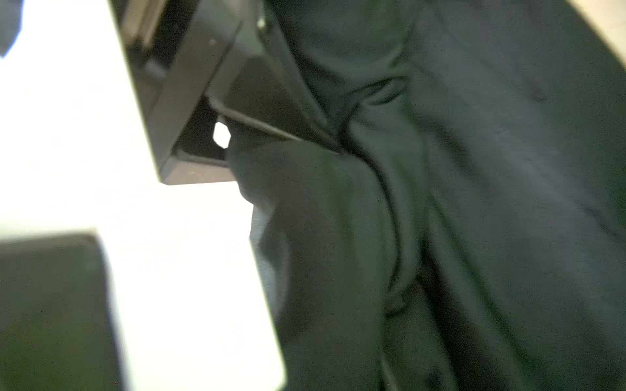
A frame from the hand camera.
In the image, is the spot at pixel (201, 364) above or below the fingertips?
In the image, the spot at pixel (201, 364) is below the fingertips.
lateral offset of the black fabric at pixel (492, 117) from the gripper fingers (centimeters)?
It comes to 6 cm right.
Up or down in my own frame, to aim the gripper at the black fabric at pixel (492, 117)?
Shift up.
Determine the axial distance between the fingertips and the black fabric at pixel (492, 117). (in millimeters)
Estimated 12 mm.
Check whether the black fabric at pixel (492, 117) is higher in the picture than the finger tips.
Yes.
